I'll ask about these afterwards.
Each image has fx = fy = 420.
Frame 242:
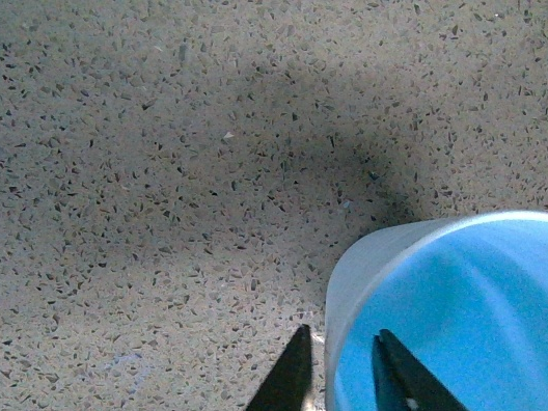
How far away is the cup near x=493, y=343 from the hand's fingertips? approx 7.0 centimetres
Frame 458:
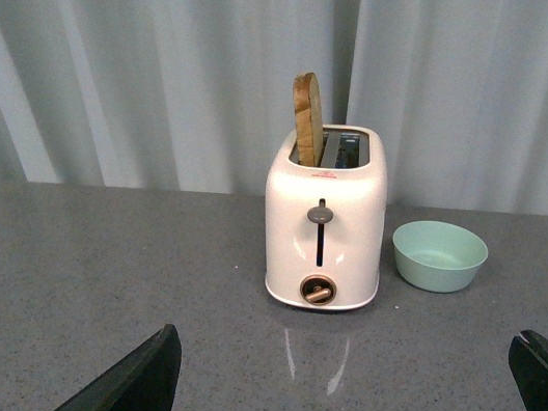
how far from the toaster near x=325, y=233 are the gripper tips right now The gap is 30.9 centimetres.
